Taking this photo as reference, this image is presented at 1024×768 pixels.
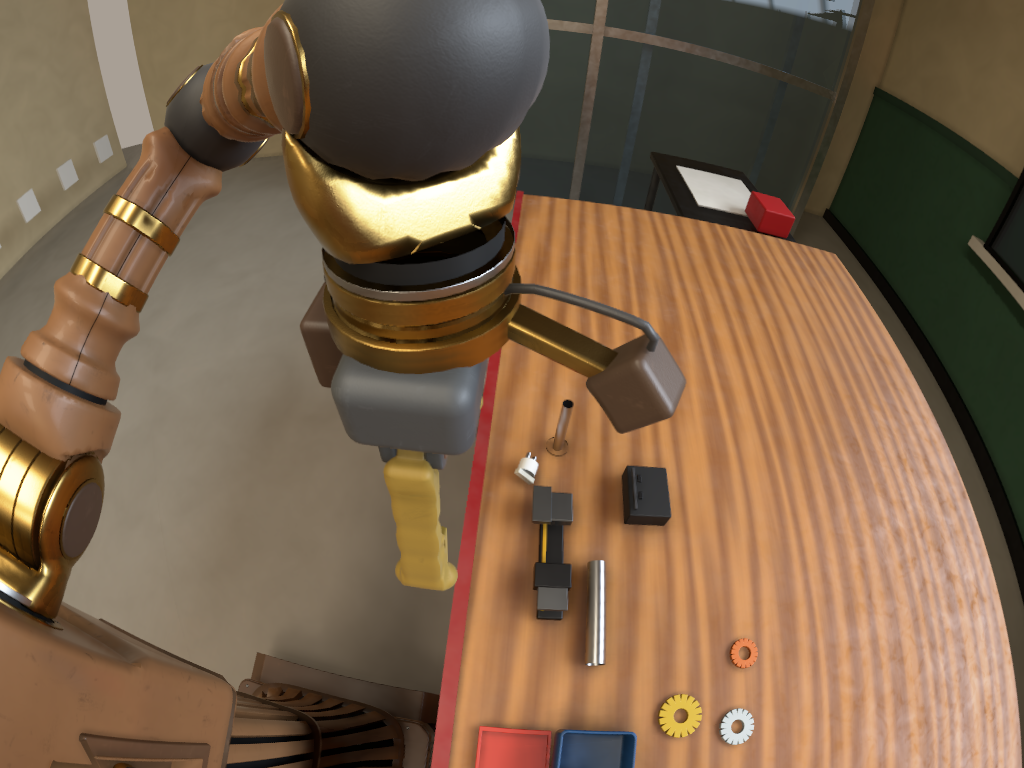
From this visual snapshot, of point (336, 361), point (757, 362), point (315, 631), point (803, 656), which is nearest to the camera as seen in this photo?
point (336, 361)

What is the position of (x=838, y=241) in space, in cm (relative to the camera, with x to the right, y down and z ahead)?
(287.4, -125.4, 321.0)

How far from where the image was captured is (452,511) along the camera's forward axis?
1500mm

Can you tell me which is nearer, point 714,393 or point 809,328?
point 714,393

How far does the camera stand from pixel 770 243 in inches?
49.35

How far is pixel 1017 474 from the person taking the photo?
138.8 centimetres

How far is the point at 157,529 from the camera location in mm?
1307

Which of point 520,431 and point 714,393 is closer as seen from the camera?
point 520,431

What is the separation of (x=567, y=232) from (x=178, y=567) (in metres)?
1.683

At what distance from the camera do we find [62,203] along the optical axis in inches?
117.37

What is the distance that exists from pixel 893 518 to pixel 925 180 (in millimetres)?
3224

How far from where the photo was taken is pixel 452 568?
217 millimetres

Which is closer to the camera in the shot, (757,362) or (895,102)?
(757,362)

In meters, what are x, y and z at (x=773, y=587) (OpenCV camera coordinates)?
(0.393, 0.306, 0.569)

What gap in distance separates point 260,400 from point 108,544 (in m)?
0.911

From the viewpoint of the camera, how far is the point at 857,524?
2.082ft

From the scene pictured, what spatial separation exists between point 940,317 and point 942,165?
43.16 inches

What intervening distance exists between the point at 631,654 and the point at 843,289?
1239 millimetres

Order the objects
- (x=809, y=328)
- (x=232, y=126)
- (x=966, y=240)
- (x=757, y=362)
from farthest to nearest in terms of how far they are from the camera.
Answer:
(x=966, y=240)
(x=809, y=328)
(x=757, y=362)
(x=232, y=126)

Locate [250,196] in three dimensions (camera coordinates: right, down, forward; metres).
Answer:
(-2.040, -1.462, 2.986)

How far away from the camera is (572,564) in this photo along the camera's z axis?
594 millimetres

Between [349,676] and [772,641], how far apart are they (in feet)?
3.760

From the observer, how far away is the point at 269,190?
304.4cm
